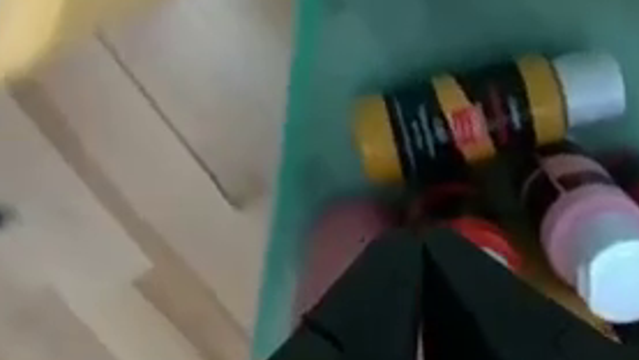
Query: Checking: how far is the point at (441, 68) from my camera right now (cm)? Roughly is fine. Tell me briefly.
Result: Depth: 30 centimeters.
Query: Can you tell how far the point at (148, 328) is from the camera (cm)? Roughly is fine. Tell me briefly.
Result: 34 centimeters, roughly.
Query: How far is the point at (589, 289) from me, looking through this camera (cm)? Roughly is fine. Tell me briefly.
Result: Roughly 22 centimeters from the viewpoint.
